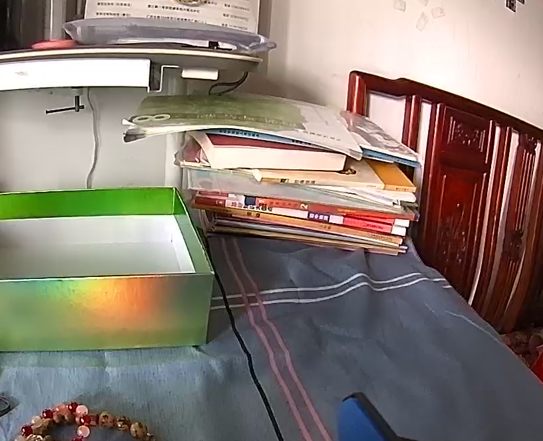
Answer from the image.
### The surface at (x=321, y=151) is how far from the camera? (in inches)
20 inches

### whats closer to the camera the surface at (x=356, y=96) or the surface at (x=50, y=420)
the surface at (x=50, y=420)

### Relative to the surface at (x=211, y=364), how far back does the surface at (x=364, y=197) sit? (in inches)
8 inches

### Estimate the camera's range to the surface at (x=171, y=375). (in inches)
12 inches

